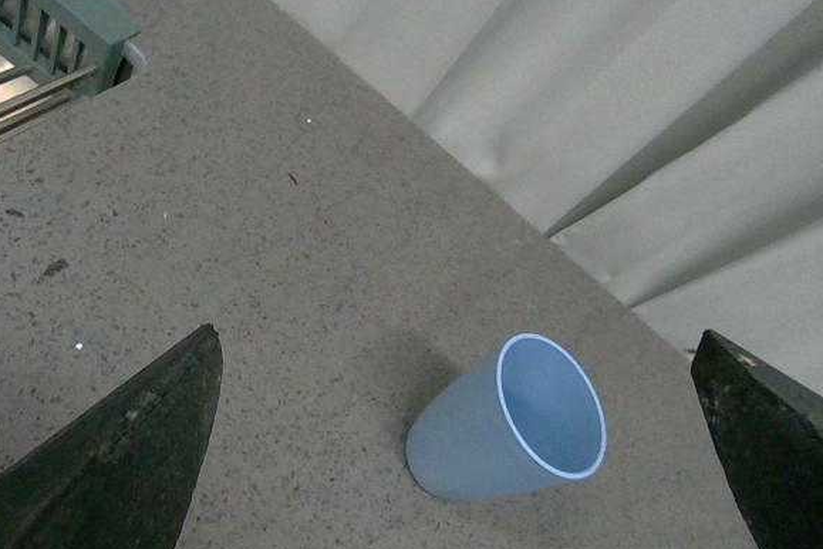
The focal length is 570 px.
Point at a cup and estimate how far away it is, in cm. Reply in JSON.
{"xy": [513, 428], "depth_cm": 27.4}
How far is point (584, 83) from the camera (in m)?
0.50
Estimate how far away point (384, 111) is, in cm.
55.6
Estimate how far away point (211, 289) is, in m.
0.34
